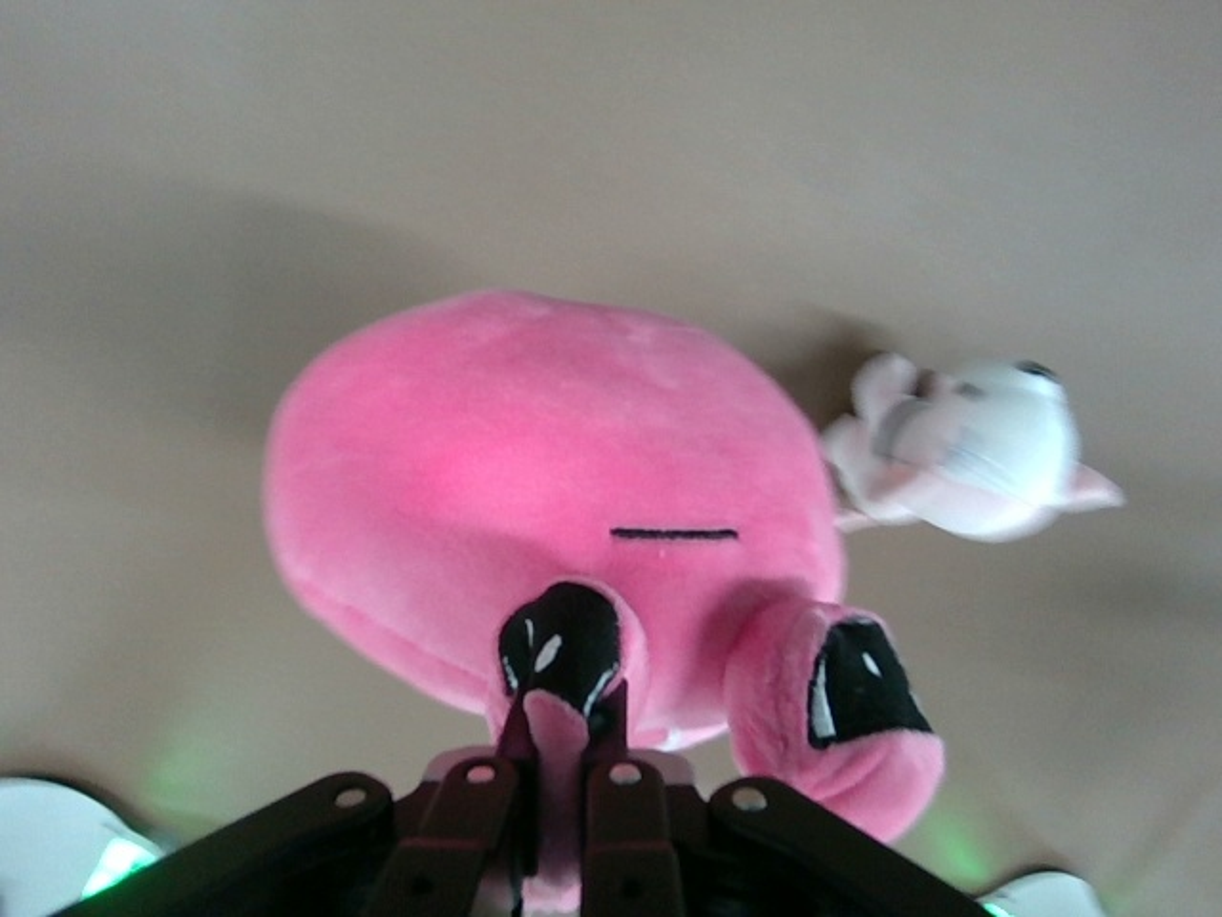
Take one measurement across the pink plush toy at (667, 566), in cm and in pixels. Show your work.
Actual size ~ 12.9 cm
Edges: (402, 675), (833, 498)
Size in pixels = sqrt((833 - 402)**2 + (675 - 498)**2) = 466 px
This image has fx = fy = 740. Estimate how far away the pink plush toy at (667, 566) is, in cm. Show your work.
Distance from the camera = focal length * actual size / size in pixels = 740 * 12.9 / 466 = 20.5 cm
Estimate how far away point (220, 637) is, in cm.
58.5
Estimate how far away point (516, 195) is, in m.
0.48
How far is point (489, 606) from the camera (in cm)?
18.3
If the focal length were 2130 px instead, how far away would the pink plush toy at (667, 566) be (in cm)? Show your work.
Distance from the camera = focal length * actual size / size in pixels = 2130 * 12.9 / 466 = 59.0 cm
